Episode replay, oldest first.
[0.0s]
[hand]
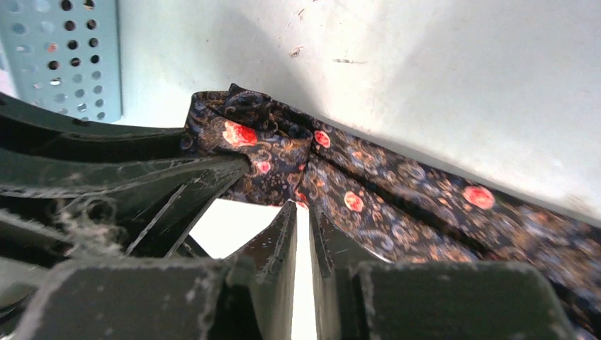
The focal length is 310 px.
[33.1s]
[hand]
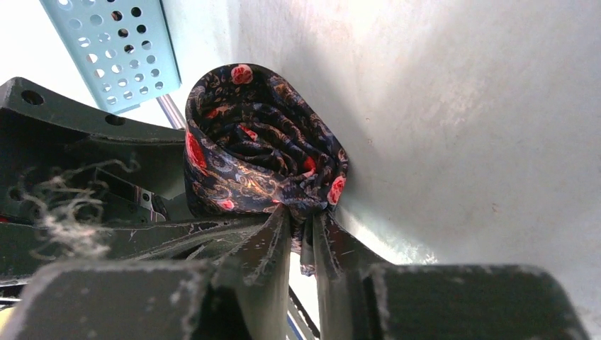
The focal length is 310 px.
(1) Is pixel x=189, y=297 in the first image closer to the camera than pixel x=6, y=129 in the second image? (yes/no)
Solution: Yes
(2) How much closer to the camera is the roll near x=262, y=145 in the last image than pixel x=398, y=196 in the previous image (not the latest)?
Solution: 3.1 centimeters
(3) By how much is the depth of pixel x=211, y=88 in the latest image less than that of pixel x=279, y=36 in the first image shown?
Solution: 3.9 centimeters
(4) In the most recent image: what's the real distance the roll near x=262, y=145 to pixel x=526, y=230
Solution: Approximately 10.0 centimeters
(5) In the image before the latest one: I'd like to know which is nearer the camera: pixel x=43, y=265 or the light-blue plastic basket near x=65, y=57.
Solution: Pixel x=43, y=265
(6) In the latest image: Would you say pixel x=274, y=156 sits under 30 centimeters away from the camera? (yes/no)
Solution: Yes
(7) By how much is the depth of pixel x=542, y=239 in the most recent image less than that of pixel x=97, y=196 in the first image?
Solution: 5.8 centimeters
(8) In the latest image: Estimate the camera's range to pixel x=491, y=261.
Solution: Approximately 9.0 centimeters
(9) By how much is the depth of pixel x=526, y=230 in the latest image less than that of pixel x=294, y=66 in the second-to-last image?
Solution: 10.1 centimeters
